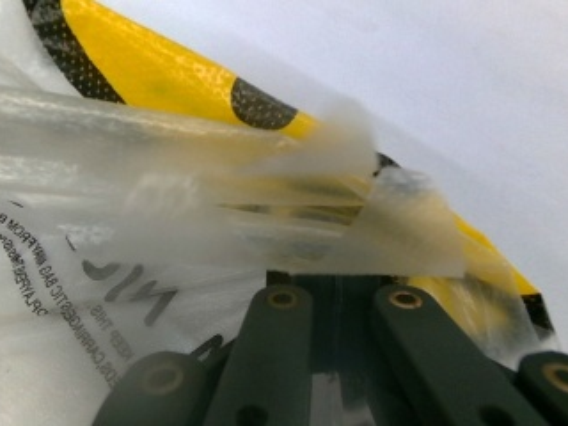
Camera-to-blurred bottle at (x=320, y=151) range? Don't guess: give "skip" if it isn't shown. skip
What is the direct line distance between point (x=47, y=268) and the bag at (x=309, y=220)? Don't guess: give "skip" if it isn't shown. Around 7.2 cm.
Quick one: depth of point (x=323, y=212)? Estimated at 11.0 cm.
